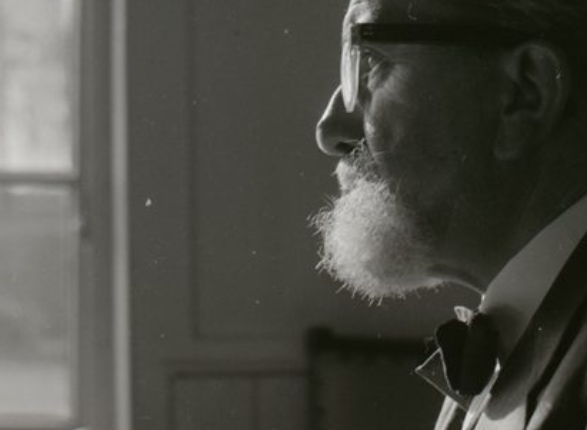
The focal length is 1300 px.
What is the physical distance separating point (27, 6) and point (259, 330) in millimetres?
754

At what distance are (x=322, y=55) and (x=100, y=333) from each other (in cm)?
64

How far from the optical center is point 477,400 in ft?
3.45

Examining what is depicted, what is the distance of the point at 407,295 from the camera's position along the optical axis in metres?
2.19

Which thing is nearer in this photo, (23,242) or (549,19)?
(549,19)

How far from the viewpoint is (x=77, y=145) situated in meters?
2.36

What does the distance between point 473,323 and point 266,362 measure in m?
1.16

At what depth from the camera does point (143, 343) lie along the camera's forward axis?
2.18 meters

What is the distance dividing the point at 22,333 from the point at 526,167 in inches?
60.1

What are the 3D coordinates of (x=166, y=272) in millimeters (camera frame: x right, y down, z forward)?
(-212, 95, 2174)

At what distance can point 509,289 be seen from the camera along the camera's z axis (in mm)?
1041

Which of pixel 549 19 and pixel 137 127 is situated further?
pixel 137 127

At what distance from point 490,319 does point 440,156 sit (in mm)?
137

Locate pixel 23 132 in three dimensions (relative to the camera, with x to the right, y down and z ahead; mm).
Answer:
(-494, -152, 2375)

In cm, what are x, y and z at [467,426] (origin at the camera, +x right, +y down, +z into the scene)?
(14, 17, 106)

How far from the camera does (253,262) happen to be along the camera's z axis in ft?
7.05

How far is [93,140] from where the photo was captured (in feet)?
7.65

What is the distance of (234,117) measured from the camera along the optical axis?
7.09 feet

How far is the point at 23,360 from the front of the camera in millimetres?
2362

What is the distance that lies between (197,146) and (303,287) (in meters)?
0.29
